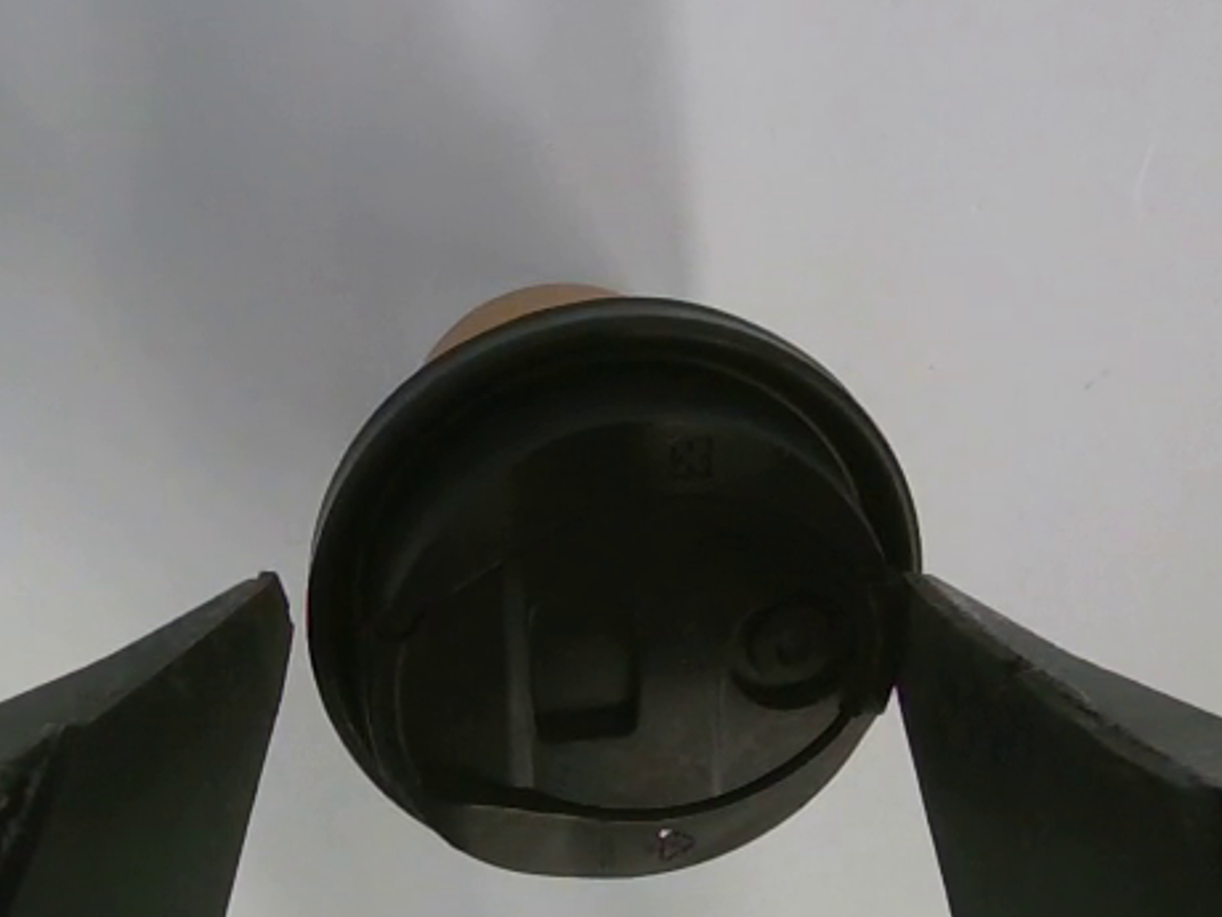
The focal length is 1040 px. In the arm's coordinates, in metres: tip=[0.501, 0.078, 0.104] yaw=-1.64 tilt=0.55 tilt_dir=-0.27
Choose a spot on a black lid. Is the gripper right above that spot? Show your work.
Black lid: pixel (620, 535)
Where the gripper would land: (583, 599)
Error right in the picture ≈ 0.003 m
Error up in the picture ≈ 0.015 m
Picture right, in the arm's axes = (cos(yaw), sin(yaw)) = (cos(-1.64), sin(-1.64)) = (-0.069, -0.998)
Picture up, in the arm's axes = (-sin(yaw), cos(yaw)) = (0.998, -0.069)
Move = error right × picture right + error up × picture up = 0.003 × (-0.069, -0.998) + 0.015 × (0.998, -0.069) = (0.015, -0.004) m
New position = tip + move = (0.501, 0.078) + (0.015, -0.004) = (0.516, 0.074) m
Length of the move = √(0.015² + (-0.004)²) = 0.016 m
Lined up (within 0.02 m)? 0.016 < 0.02, so yes
